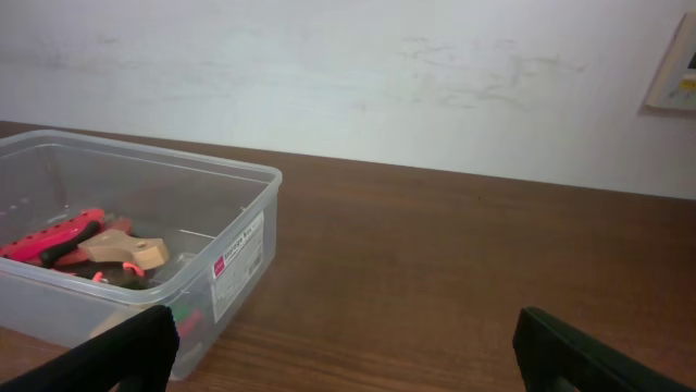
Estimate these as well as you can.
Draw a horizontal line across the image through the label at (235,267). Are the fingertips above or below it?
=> below
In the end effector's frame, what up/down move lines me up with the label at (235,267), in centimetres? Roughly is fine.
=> 10 cm down
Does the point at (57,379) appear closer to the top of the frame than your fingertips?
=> no
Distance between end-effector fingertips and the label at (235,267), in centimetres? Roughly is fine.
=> 21 cm
